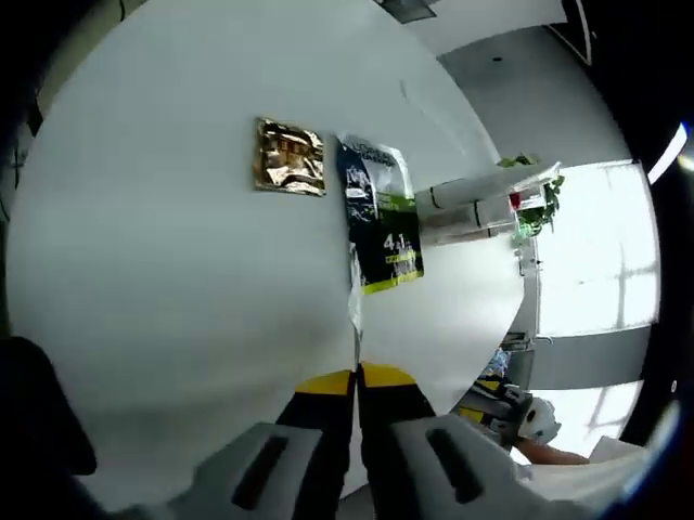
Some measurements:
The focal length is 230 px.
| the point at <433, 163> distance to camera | 34.5cm |
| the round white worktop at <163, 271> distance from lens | 9.8cm |
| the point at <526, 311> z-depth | 187.9cm |
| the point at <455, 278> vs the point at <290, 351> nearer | The point at <290, 351> |
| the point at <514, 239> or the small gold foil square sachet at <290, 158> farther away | The point at <514, 239> |
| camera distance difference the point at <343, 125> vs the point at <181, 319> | 10.5cm |
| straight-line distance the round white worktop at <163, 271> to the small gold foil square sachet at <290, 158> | 12.0cm |
